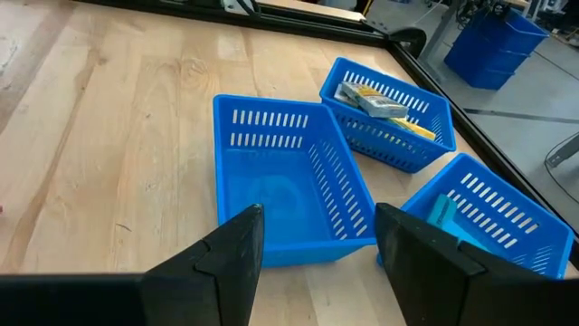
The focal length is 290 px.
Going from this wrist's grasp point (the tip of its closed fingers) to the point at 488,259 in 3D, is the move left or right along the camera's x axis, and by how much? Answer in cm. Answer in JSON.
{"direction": "right", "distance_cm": 3.3}

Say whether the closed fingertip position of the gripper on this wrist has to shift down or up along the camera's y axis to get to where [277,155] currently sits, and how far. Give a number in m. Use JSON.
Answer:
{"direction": "up", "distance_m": 0.028}

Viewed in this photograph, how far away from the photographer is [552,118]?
9.625 ft

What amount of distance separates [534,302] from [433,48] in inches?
149.14

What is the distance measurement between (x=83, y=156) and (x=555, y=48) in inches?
232.59

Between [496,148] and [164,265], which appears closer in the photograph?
[164,265]

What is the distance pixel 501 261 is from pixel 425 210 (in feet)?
0.838

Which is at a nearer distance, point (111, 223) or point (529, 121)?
point (111, 223)

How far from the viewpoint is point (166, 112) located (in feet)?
1.033

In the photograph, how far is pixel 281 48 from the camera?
1.614 ft

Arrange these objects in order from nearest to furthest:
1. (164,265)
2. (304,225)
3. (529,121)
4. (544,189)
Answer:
(164,265), (304,225), (544,189), (529,121)

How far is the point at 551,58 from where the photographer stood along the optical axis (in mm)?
3908

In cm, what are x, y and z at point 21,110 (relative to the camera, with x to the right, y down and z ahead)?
(-25.6, -5.1, 27.1)

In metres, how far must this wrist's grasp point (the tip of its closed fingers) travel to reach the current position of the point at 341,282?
0.147

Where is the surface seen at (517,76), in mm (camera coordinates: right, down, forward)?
(2705, -1064, 3496)

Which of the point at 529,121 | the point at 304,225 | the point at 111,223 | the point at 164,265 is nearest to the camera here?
the point at 164,265

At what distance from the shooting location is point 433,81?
0.508 metres

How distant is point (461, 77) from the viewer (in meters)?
3.215

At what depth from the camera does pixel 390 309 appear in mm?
227

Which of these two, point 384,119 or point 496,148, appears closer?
point 384,119

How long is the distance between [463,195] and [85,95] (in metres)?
0.413

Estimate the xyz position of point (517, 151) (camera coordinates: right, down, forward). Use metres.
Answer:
(1.825, -0.103, 2.359)

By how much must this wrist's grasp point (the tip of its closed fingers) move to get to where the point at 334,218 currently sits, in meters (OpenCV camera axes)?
(0.025, 0.029, 0.147)

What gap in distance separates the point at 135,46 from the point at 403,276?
43.7 centimetres

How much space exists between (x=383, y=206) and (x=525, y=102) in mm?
3859

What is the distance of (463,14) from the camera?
305.9cm

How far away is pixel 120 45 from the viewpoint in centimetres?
38.4
